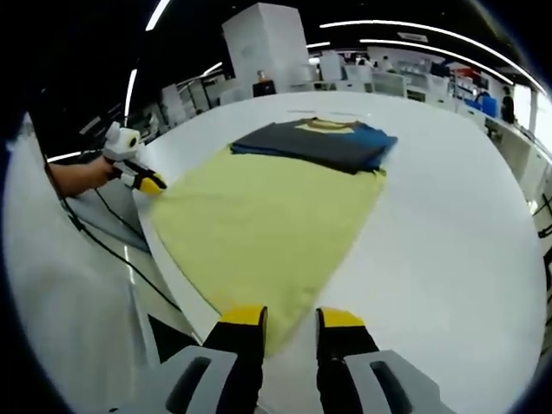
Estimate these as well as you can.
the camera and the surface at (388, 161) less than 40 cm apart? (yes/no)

Yes.

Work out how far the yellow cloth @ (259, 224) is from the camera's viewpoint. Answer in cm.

19 cm.

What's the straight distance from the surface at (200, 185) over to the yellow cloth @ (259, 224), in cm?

17 cm.

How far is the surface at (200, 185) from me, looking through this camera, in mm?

302 mm.

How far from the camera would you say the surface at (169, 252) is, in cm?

19 cm.

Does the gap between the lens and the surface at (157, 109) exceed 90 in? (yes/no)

Yes.

